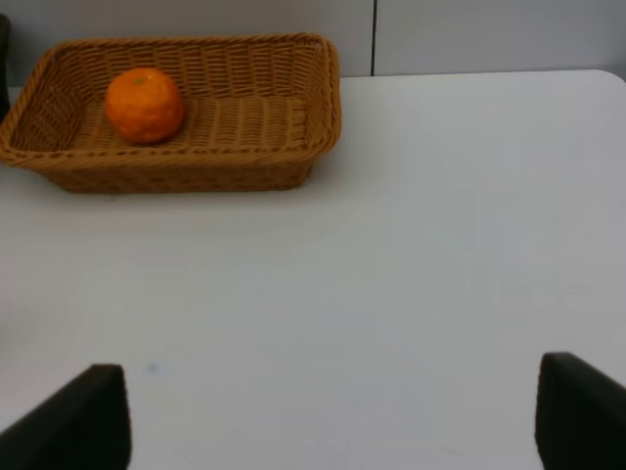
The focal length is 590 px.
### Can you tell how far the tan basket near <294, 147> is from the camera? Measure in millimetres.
488 millimetres, roughly.

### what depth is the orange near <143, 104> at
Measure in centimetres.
It's 55.7 centimetres away.

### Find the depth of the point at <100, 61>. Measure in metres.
About 0.606 metres.

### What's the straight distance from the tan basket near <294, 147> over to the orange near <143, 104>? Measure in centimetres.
Roughly 16.7 centimetres.

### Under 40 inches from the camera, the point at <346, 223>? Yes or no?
Yes

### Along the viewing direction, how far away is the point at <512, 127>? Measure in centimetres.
The depth is 60.7 centimetres.

